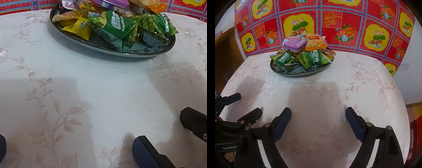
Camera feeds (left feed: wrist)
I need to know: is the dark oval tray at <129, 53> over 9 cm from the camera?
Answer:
yes
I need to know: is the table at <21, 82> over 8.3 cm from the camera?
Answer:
yes
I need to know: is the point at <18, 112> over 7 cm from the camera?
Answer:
yes
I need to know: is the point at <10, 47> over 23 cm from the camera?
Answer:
no
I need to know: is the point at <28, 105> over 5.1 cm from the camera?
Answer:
yes
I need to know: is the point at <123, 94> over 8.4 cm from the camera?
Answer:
yes
